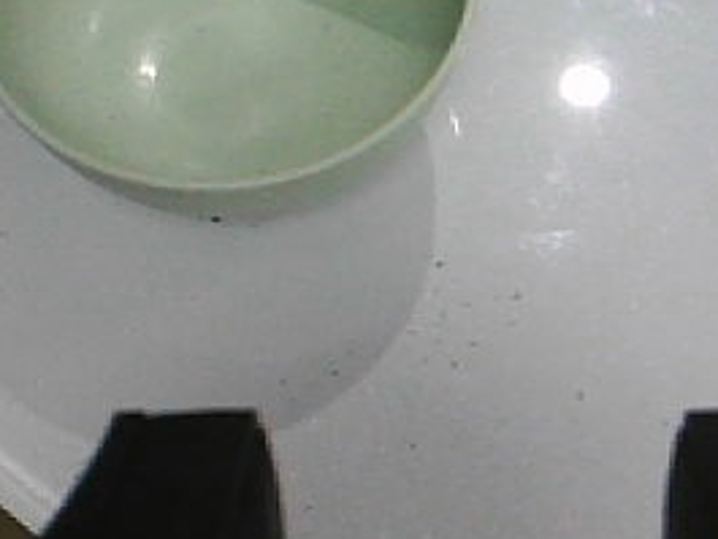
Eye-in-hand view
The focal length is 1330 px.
The surface at (459, 209) sits 38.2 centimetres from the camera.
The straight-line distance between the surface at (667, 247) and the surface at (459, 209) is 6.0 centimetres.
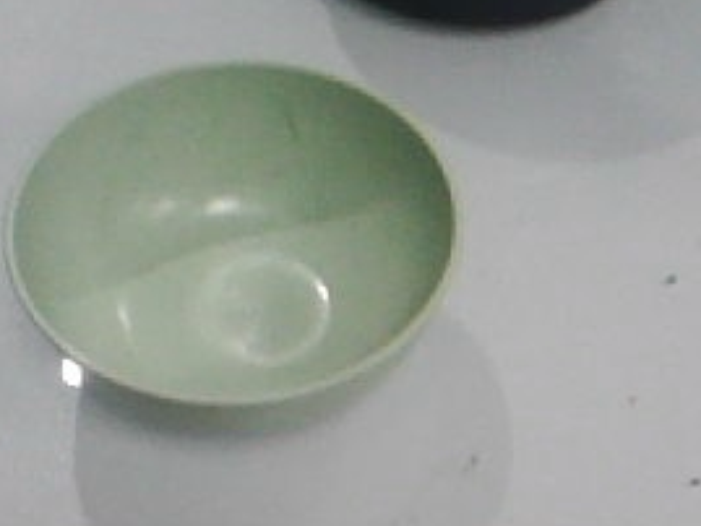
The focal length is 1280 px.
The surface at (162, 324) sits 43.7 centimetres from the camera.
The straight-line distance between the surface at (160, 345) and the surface at (277, 149) is 8.3 centimetres.
